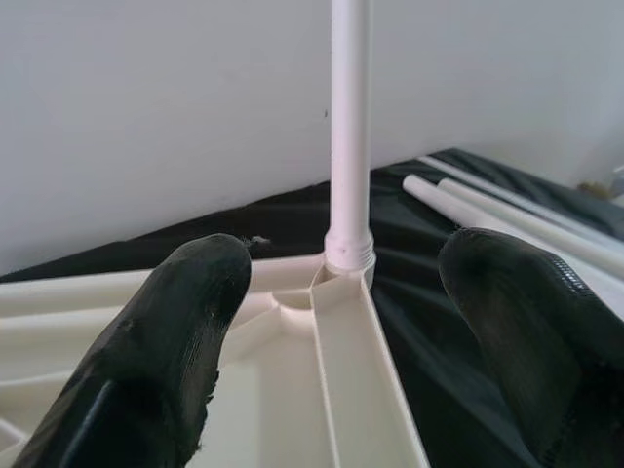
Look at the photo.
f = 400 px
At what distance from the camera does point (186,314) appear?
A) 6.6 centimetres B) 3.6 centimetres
A
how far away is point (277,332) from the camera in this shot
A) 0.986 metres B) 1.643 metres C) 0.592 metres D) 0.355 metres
D
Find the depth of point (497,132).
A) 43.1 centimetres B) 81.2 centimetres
B
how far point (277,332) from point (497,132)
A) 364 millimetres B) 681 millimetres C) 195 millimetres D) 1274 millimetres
B
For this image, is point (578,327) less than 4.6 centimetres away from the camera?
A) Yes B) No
B
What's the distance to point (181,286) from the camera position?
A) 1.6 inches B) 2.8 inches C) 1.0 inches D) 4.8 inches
B
